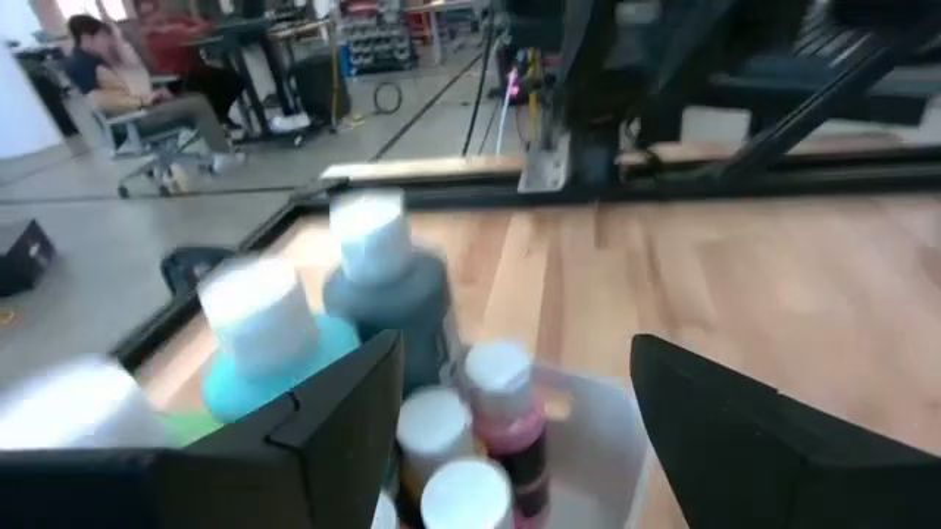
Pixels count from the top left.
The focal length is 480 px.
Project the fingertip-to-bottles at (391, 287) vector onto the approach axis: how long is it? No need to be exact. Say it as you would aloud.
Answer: Six centimetres
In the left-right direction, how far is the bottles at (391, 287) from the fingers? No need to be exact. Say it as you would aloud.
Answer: Four centimetres left
